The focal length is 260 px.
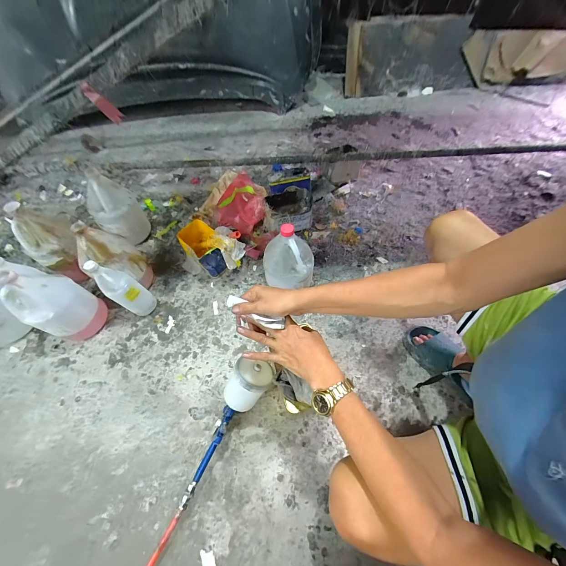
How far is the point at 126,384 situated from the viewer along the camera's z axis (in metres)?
0.760

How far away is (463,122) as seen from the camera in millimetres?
1313

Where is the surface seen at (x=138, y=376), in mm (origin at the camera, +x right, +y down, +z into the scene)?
(-432, 281, 772)

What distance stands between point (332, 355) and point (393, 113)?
1.369 metres

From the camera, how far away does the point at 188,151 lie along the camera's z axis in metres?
1.303

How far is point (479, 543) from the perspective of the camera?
0.242 m

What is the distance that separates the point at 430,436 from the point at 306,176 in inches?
34.58

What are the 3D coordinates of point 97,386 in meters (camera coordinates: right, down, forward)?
(-0.544, 0.305, 0.758)

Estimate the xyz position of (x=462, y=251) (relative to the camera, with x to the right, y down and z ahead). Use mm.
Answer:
(393, -69, 567)

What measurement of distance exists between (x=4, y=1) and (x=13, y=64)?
0.226 metres

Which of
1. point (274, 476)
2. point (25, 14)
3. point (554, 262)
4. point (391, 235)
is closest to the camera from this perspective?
point (554, 262)

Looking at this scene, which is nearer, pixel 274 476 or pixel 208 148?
pixel 274 476

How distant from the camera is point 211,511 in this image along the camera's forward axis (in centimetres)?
61.1

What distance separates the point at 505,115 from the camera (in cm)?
132.7

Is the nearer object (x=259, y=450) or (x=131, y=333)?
(x=259, y=450)

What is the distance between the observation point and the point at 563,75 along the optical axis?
141.5cm

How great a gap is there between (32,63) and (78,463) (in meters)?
1.791

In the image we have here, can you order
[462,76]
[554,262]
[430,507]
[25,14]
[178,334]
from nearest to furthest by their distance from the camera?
[554,262] < [430,507] < [178,334] < [25,14] < [462,76]

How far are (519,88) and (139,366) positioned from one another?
2.264 metres

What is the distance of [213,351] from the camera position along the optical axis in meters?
0.807

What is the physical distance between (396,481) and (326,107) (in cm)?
169.5

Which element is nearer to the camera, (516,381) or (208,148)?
(516,381)

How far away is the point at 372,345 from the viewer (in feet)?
2.617
